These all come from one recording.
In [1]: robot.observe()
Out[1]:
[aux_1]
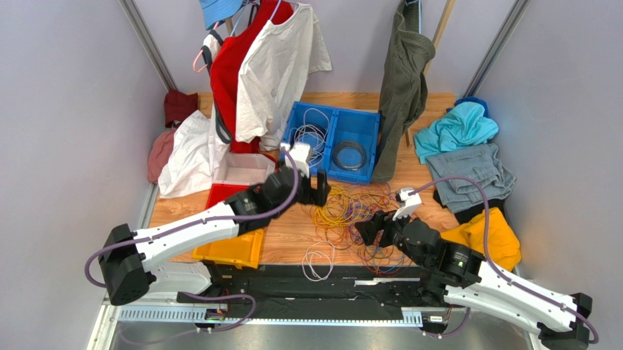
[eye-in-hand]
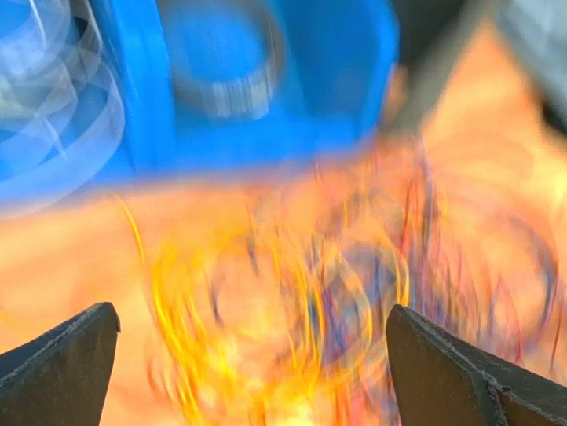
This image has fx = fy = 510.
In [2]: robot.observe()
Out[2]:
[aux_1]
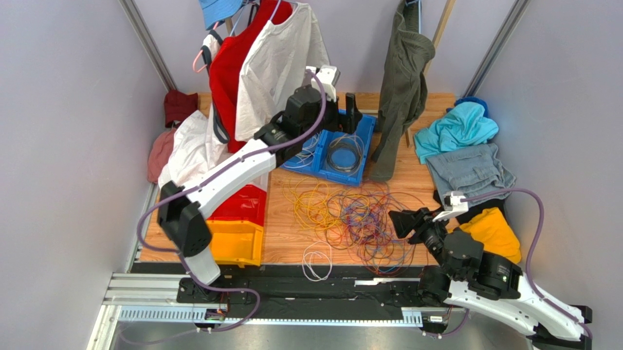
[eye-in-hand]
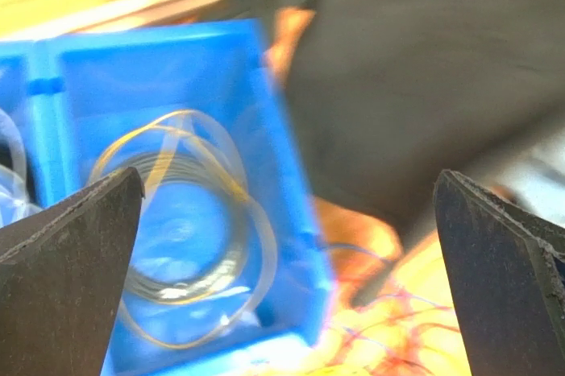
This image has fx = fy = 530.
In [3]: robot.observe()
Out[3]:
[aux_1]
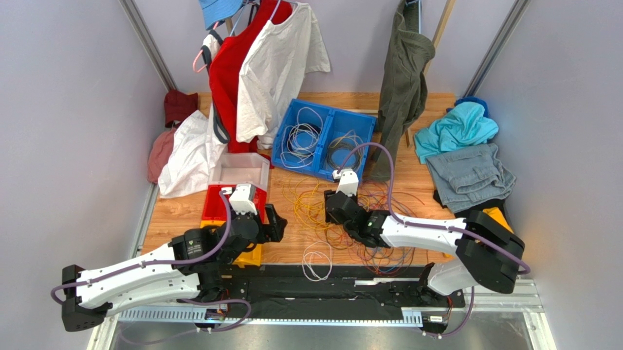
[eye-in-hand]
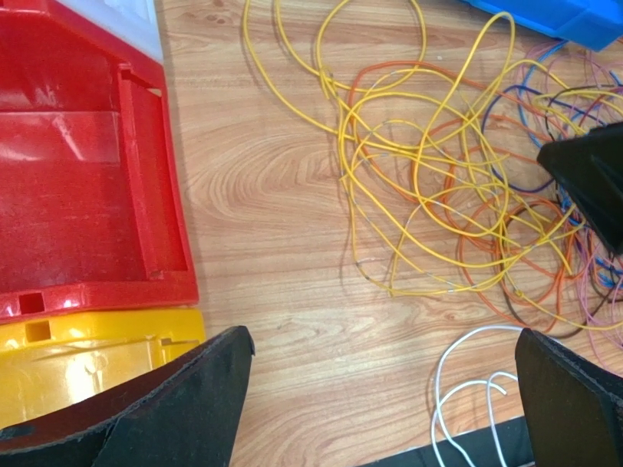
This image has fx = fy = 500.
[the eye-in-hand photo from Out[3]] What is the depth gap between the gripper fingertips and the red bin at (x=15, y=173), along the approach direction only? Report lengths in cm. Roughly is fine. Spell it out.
eleven centimetres
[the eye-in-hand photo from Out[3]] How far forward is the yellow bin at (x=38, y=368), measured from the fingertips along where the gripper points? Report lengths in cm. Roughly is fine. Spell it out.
three centimetres
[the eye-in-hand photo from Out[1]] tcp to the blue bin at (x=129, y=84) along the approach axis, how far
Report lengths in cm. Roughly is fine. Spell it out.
sixteen centimetres
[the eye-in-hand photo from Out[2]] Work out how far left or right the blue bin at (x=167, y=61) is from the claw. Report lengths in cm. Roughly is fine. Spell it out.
nine centimetres to the left
